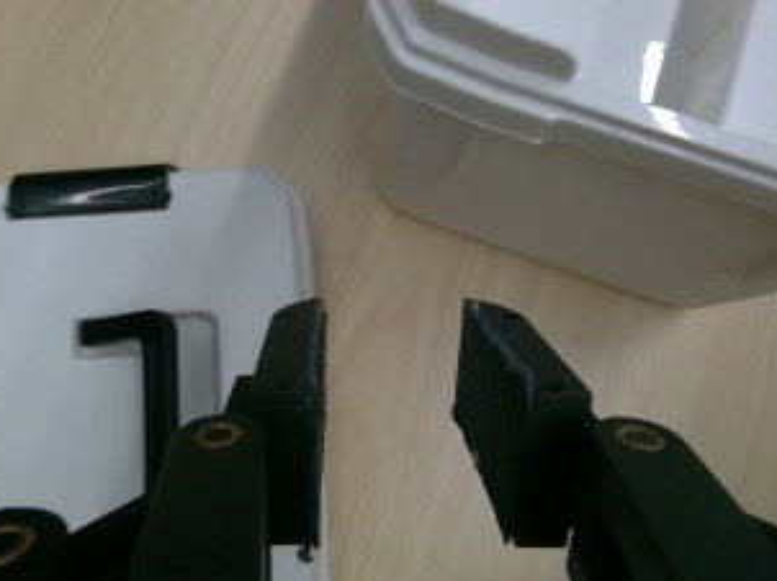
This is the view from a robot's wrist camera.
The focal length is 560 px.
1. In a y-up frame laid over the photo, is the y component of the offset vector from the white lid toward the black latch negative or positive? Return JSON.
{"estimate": "positive"}
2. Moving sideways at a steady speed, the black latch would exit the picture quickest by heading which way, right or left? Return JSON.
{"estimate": "left"}
